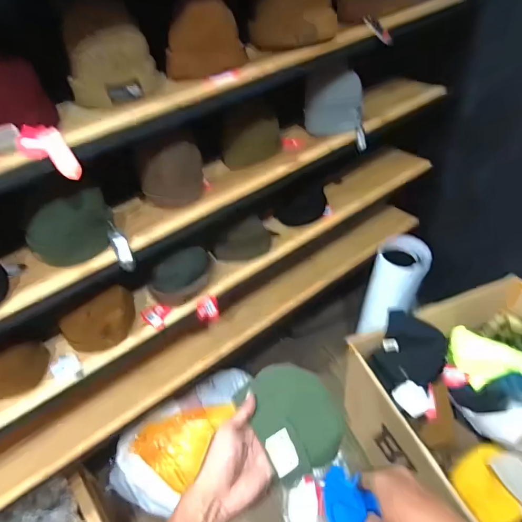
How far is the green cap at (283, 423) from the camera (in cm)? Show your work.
Edges: (267, 366), (324, 466)
Physical span: about 15.0 cm
Span in the image = sqrt((324 - 267)^2 + (466 - 366)^2) = 115 px
Focal length: about 410 px
Depth = focal length * physical span / span in the image = 410 * 15.0 / 115 = 53.5 cm
